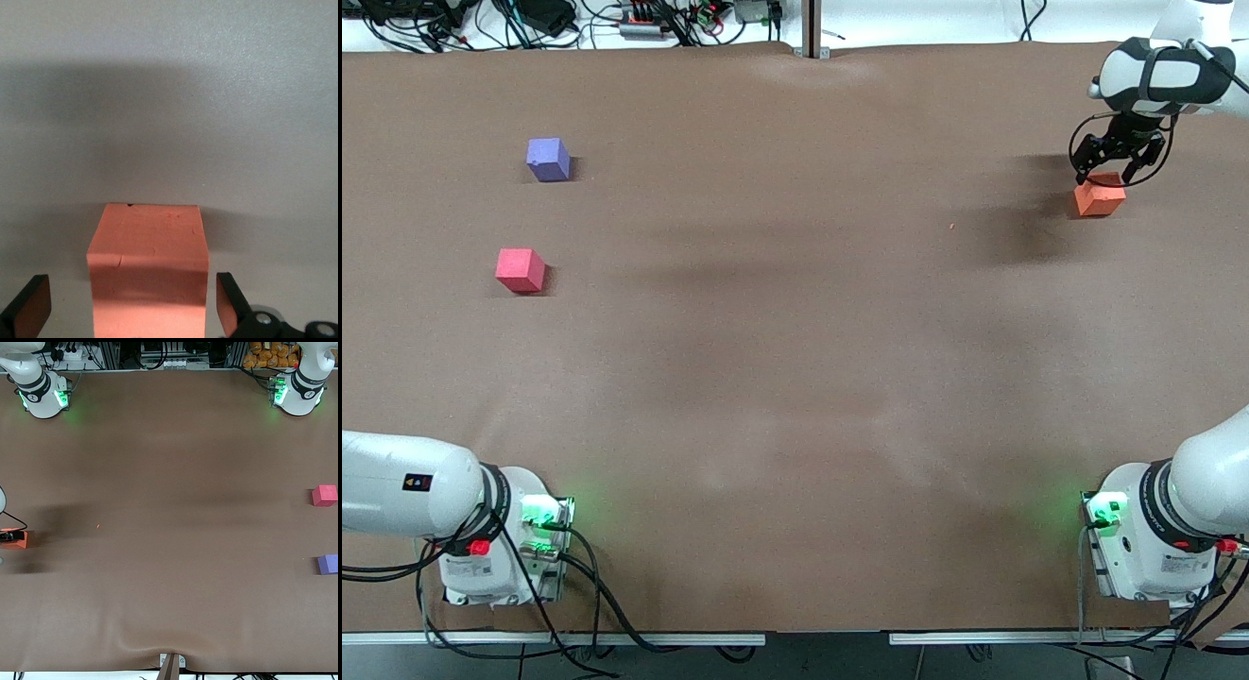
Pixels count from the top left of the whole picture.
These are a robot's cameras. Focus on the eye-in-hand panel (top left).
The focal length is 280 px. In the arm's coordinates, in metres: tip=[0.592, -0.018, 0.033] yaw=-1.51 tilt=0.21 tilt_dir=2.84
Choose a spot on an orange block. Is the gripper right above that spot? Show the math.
Orange block: pixel (147, 278)
Spot straight below the gripper: (133, 279)
Gap right in the image ≈ 0.010 m
Gap up in the image ≈ 0.010 m
Image right, in the arm's axes = (cos(yaw), sin(yaw)) = (cos(-1.51), sin(-1.51)) = (0.061, -0.998)
Image up, in the arm's axes = (-sin(yaw), cos(yaw)) = (0.998, 0.061)
Move = gap right · image right + gap up · image up = 0.010 · (0.061, -0.998) + 0.010 · (0.998, 0.061) = (0.011, -0.009) m
New position = tip + move = (0.592, -0.018) + (0.011, -0.009) = (0.603, -0.027) m
Length of the move = √(0.011² + (-0.009)²) = 0.014 m
Lined up (within 0.02 m)? 0.014 < 0.02, so yes
